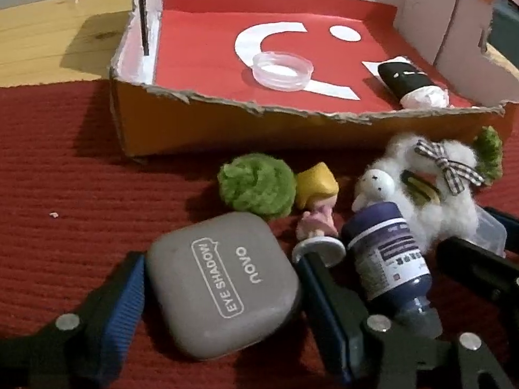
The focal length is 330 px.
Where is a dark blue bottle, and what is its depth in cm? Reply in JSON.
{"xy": [393, 272], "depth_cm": 10.3}
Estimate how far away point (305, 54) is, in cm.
25.1
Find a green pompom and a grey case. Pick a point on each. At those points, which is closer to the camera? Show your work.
Green pompom: pixel (256, 182), depth ≈ 12.6 cm
Grey case: pixel (226, 286), depth ≈ 10.2 cm
Compare the depths: 10.2 < 12.6
Closer to the camera: grey case
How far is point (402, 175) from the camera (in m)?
0.138
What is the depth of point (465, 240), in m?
0.113
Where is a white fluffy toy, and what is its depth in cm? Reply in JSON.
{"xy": [450, 160], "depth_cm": 12.2}
